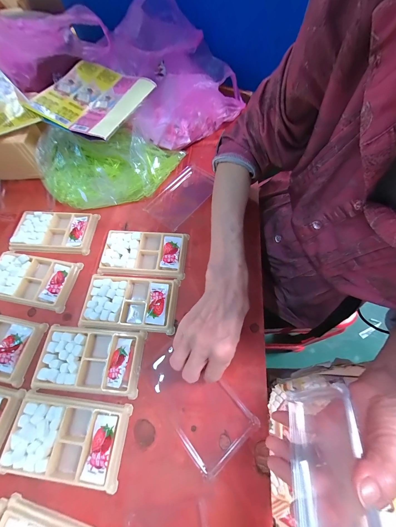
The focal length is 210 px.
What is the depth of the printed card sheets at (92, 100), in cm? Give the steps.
Edge pixels: (27, 105), (155, 84)
True span ≈ 23.9 cm
Span in pixels = √((155 − 27)² + (105 − 84)²) = 130 px
Distance from the camera = focal length × true span ÷ span in pixels = 210 × 23.9 ÷ 130 = 38.6 cm
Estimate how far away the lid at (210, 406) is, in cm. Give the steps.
Edge pixels: (153, 360), (236, 451)
True span ≈ 15.0 cm
Span in pixels = √((236 − 153)² + (451 − 360)²) = 123 px
Distance from the camera = focal length × true span ÷ span in pixels = 210 × 15.0 ÷ 123 = 25.6 cm
